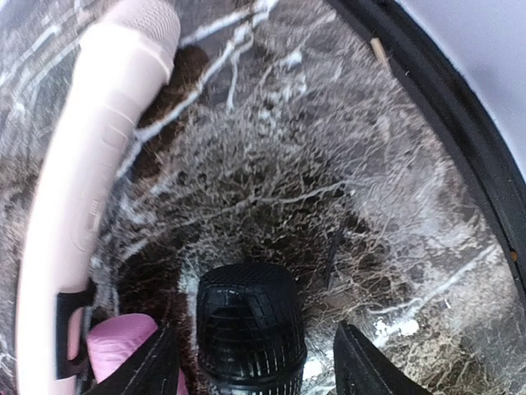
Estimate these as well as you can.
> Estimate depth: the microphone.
The depth is 10.1 centimeters.
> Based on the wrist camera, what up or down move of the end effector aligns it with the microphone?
Go 9.6 centimeters up.
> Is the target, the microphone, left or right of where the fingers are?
For the microphone, it's left.
